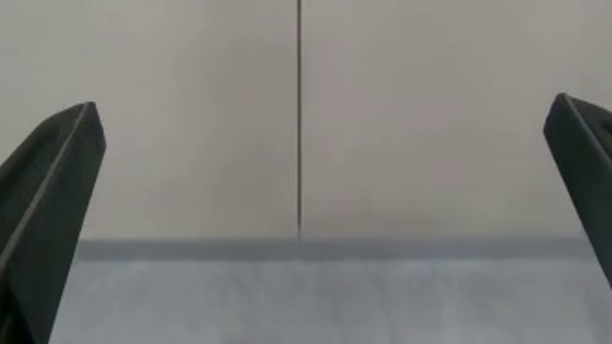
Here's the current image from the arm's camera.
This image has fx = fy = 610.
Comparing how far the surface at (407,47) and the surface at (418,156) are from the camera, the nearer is the surface at (407,47).
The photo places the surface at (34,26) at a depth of 51.3 cm.
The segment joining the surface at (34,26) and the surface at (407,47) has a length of 33.2 cm.
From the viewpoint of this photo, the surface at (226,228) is 70.6 cm away.
